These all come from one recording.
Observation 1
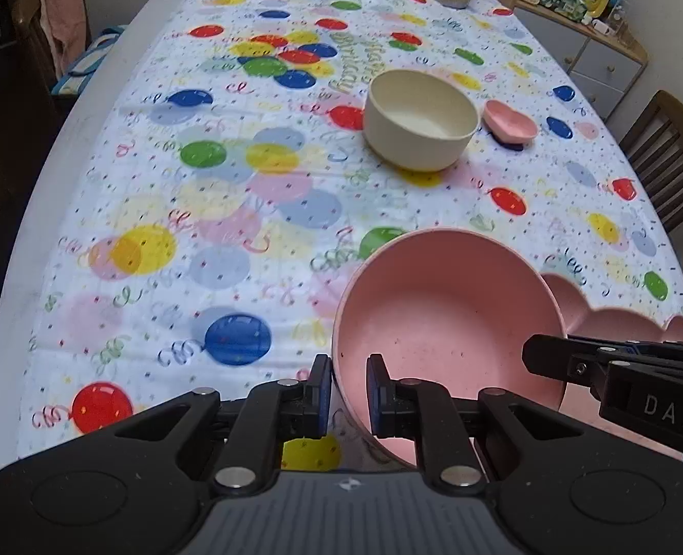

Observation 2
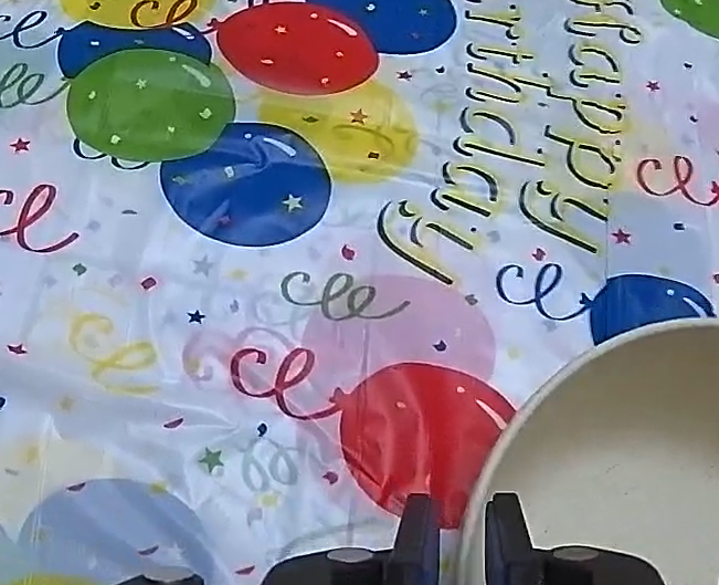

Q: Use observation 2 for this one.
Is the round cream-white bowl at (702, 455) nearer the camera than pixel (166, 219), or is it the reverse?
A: round cream-white bowl at (702, 455)
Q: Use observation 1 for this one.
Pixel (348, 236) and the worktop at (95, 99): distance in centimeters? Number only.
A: 33.7
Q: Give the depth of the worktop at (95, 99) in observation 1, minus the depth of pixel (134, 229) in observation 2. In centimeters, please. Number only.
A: 11.7
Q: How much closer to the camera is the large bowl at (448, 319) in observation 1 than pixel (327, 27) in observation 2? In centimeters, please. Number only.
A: 6.9
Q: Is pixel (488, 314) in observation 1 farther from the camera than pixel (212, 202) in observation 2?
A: No
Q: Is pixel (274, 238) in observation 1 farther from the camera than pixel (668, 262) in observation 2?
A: Yes
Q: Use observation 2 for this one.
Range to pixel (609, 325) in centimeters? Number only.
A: 22.5
